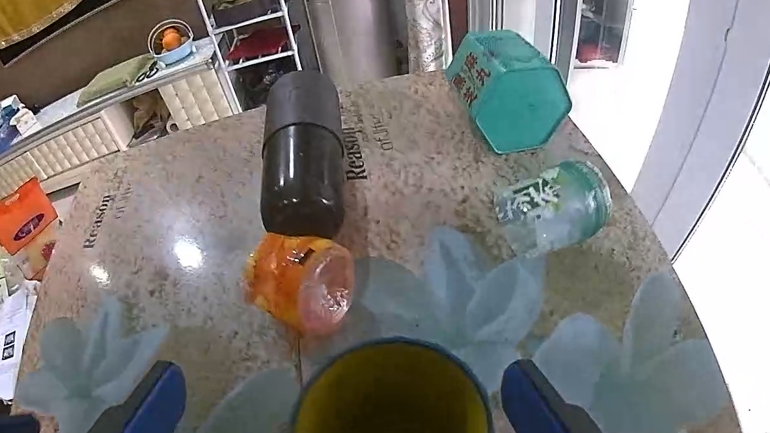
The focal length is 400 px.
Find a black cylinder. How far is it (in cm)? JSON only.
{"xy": [303, 155], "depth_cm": 31.4}
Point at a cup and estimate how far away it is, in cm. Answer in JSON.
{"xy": [394, 426], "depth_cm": 22.3}
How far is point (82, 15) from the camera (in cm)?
142.4
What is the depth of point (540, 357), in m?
0.250
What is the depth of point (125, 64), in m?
1.560
